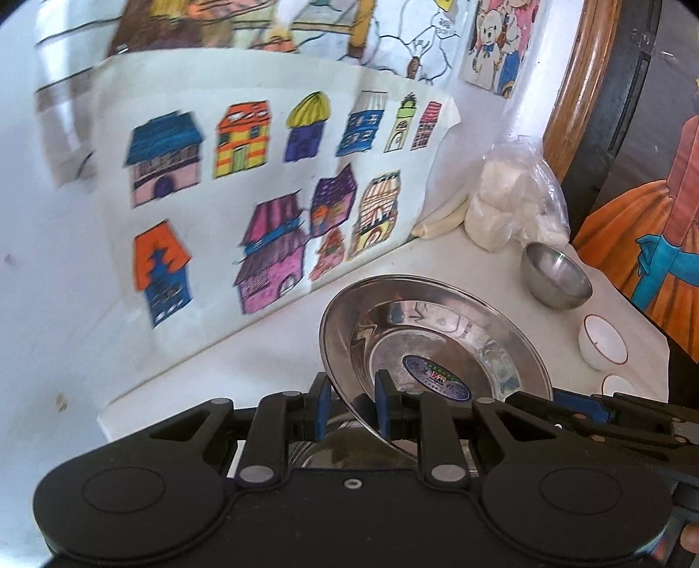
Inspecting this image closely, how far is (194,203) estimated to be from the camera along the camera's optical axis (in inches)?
7.06

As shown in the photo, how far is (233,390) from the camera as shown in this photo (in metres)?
0.241

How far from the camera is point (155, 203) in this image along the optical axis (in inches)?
6.20

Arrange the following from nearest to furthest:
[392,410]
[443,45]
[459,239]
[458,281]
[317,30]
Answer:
[392,410] → [317,30] → [443,45] → [458,281] → [459,239]

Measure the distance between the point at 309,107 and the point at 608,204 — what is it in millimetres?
837

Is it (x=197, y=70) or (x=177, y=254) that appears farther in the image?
(x=177, y=254)

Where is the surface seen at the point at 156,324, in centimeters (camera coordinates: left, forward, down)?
(14.3, 20.9, 1.7)

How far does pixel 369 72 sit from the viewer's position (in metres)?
0.214

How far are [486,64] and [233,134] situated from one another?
1.213ft

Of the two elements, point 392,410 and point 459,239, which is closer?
point 392,410

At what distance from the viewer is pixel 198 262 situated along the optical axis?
0.212 m

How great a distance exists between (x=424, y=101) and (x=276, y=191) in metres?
0.192

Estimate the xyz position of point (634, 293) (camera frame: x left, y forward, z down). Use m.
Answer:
(-0.796, 0.669, -0.022)

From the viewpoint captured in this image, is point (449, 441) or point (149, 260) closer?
point (449, 441)

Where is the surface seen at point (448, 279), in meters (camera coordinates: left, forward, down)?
(-0.124, 0.409, -0.028)

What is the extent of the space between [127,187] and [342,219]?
21.0cm

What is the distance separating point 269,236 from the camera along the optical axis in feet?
0.830

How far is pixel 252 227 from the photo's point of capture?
23.3cm

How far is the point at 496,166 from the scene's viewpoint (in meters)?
0.418

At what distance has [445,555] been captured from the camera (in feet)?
0.120

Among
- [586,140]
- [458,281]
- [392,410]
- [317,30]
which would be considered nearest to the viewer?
[392,410]

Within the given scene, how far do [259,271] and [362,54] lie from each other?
0.649ft

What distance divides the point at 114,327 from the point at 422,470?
212 millimetres
